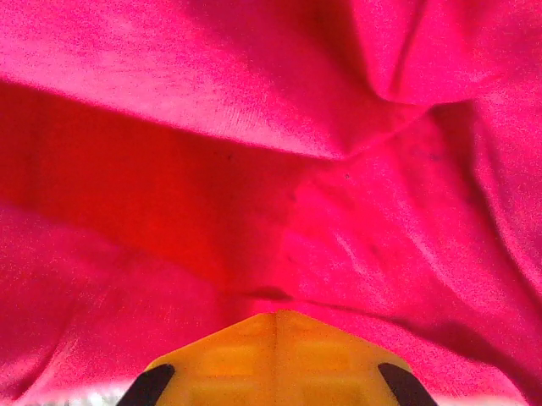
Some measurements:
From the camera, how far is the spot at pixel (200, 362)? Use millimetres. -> approx. 67mm
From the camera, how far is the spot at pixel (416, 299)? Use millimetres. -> approx. 142mm
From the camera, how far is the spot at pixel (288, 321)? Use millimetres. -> approx. 84mm
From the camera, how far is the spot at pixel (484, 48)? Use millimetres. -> approx. 117mm
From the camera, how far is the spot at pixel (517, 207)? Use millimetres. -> approx. 119mm
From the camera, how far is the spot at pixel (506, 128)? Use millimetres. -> approx. 117mm
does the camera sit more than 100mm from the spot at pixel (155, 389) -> no
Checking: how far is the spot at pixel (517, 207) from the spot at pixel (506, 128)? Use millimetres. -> approx. 29mm
